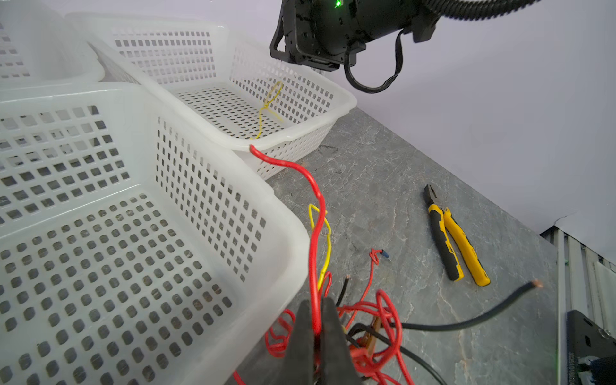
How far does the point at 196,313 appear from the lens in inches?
7.57

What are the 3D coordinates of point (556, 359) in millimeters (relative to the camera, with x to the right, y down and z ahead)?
(291, 190, 257)

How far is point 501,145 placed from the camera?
0.47 metres

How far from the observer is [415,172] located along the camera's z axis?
455 millimetres

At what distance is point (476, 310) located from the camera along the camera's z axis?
0.27 m

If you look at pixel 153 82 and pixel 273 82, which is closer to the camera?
pixel 153 82

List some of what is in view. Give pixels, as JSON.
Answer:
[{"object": "red cable", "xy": [321, 209]}]

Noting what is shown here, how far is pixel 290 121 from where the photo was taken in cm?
43.0

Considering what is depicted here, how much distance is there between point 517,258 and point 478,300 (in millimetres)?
152

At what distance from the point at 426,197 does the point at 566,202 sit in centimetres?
30.6

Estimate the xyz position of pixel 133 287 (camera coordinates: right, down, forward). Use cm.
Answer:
(-16.0, 8.2, 19.3)

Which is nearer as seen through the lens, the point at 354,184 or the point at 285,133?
the point at 285,133

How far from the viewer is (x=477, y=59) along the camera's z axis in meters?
0.45

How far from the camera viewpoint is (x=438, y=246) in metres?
0.32

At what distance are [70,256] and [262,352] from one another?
192 millimetres

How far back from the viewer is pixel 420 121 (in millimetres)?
569

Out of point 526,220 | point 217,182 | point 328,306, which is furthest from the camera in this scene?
point 526,220

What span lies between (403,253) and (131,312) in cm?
30.4
